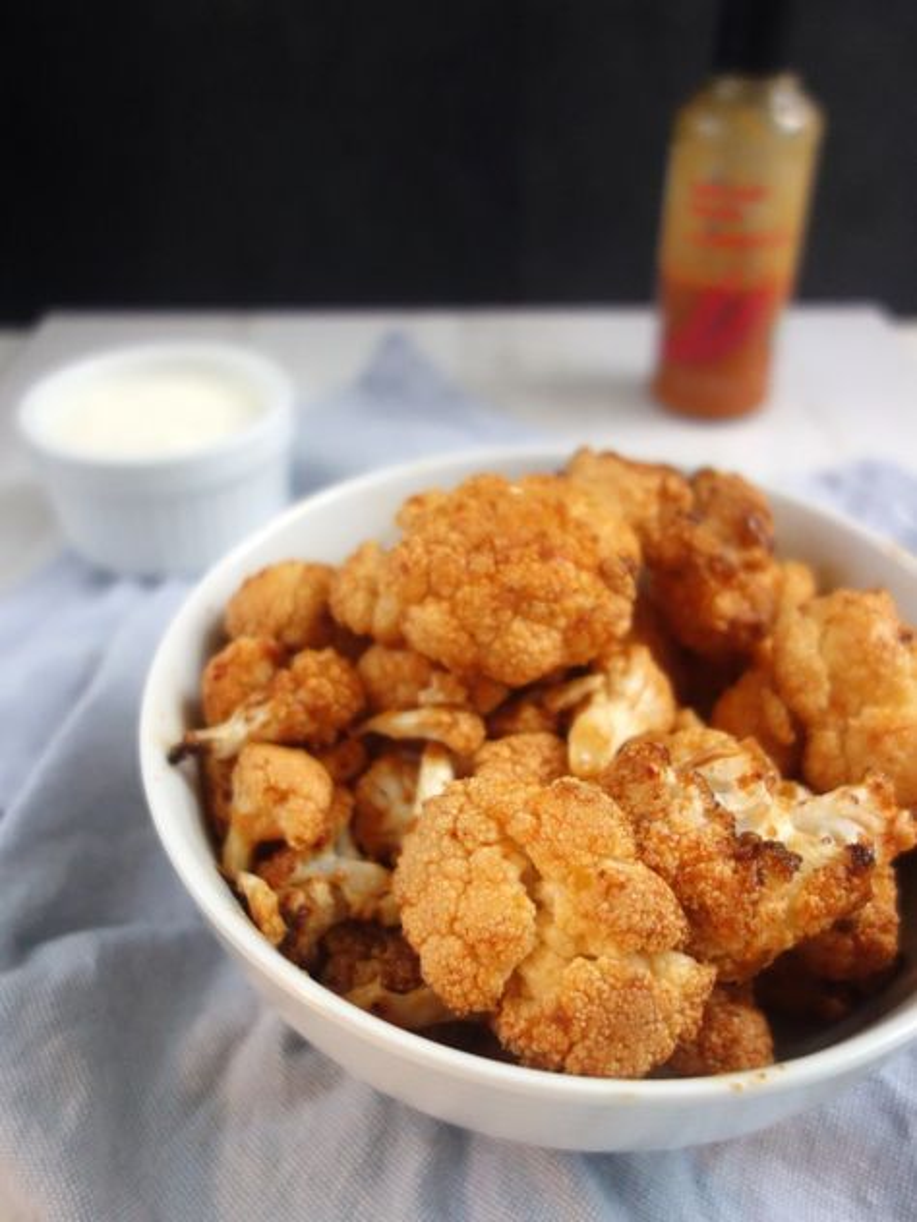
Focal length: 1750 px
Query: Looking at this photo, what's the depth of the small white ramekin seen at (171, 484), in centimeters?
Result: approximately 52.7 cm
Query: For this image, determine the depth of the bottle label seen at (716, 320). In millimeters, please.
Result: approximately 607 mm
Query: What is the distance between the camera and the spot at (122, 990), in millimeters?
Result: approximately 407 mm
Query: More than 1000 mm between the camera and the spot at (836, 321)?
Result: no
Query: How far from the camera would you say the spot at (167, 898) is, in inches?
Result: approximately 17.0 in
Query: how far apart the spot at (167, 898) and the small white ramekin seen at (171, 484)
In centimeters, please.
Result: approximately 14.5 cm
